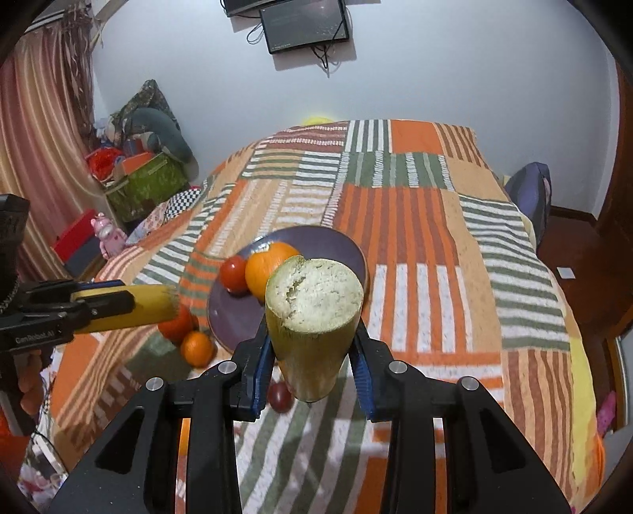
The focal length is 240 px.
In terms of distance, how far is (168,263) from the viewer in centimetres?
38.3

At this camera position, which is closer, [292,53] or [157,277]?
[157,277]

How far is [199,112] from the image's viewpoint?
3.921 ft

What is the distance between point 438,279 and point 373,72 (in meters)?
1.15

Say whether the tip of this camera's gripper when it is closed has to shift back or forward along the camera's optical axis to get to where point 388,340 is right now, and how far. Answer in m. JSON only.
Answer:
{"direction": "forward", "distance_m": 0.077}

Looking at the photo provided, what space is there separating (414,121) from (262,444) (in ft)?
2.29

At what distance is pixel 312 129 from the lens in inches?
21.34

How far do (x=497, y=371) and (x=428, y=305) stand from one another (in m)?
0.10

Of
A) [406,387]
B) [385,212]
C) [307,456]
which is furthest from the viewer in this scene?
[385,212]

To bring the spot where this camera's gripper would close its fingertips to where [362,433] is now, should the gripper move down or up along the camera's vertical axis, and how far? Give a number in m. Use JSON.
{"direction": "down", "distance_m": 0.093}

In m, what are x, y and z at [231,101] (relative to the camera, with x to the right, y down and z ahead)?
(-0.448, -0.926, 1.130)

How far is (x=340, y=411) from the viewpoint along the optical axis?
16.7 cm

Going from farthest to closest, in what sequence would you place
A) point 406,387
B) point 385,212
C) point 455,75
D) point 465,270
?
point 455,75, point 385,212, point 465,270, point 406,387

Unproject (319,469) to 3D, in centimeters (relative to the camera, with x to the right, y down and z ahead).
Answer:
(0.7, 15.2, 13.2)

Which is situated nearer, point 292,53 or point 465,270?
point 465,270

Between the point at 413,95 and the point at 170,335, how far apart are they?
4.325ft

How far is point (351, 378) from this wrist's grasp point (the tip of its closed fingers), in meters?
0.09

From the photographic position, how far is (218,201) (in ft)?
1.43

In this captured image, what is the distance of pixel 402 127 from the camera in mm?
503

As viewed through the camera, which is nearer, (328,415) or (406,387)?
(406,387)

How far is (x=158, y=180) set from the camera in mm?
1271

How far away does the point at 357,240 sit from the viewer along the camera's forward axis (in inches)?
12.74

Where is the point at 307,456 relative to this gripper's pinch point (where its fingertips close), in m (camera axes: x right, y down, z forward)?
(-0.003, 0.110, 0.012)

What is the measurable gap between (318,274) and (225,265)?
0.22 meters

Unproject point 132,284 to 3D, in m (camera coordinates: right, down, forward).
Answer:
(-0.309, 0.038, 0.346)

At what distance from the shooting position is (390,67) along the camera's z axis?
84.5cm

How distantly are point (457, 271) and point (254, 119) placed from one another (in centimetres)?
135.1
